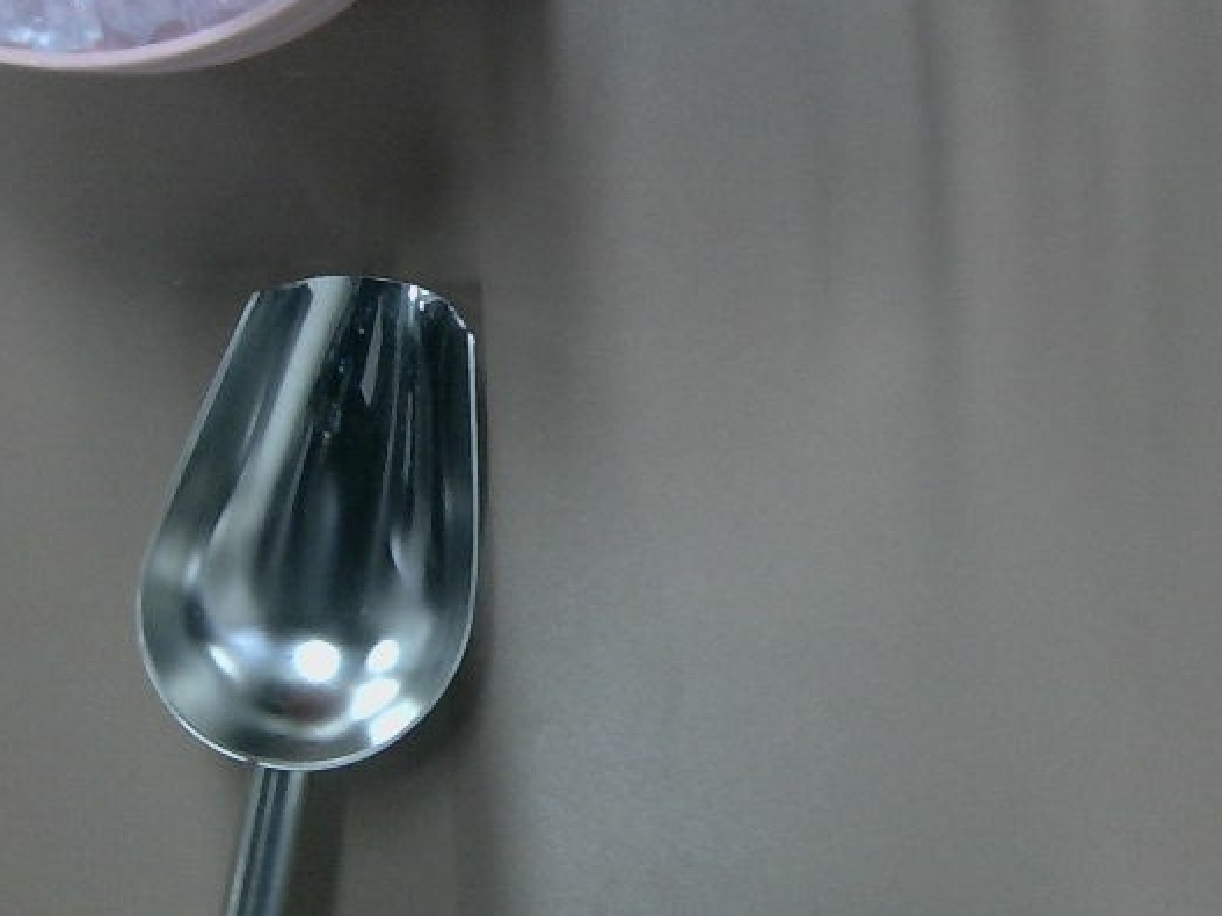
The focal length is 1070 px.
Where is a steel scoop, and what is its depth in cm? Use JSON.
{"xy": [307, 587], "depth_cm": 31.8}
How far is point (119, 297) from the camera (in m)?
0.350
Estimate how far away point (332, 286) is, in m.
0.333
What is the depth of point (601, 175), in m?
0.348
